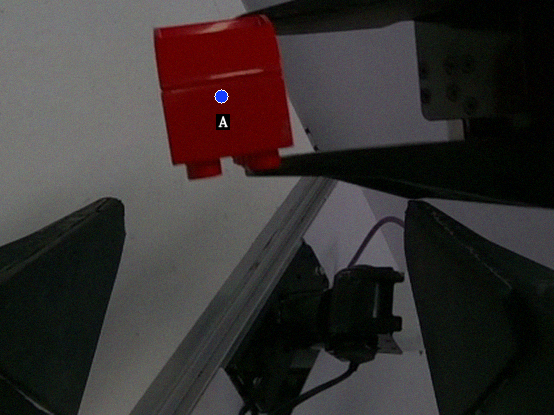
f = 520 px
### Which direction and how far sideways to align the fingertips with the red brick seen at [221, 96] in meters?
Roughly 0.009 meters left for the red brick seen at [221, 96].

